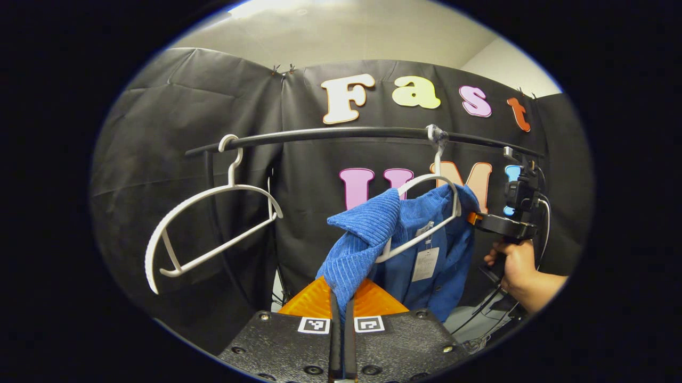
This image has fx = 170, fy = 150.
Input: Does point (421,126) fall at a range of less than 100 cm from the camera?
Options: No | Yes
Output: Yes
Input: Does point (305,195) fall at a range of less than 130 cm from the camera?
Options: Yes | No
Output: Yes
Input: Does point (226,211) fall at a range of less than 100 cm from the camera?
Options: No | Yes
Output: Yes
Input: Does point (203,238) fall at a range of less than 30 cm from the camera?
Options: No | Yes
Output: No
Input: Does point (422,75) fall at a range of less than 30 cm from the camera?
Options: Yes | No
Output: No
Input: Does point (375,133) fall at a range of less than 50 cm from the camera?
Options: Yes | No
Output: Yes
